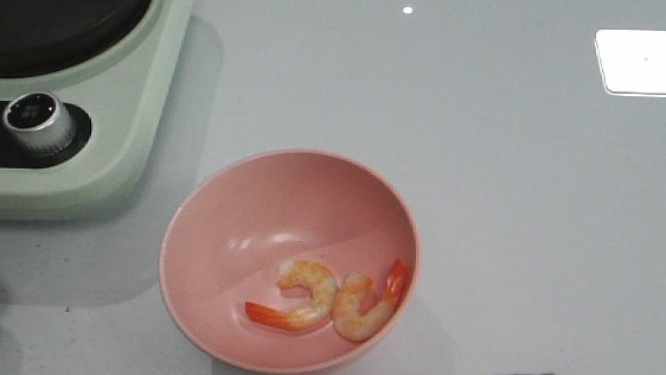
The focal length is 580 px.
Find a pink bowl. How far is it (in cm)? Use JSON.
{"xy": [280, 205], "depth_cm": 34.8}
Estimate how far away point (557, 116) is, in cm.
42.0
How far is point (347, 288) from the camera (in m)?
0.334
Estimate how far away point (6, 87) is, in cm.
36.6
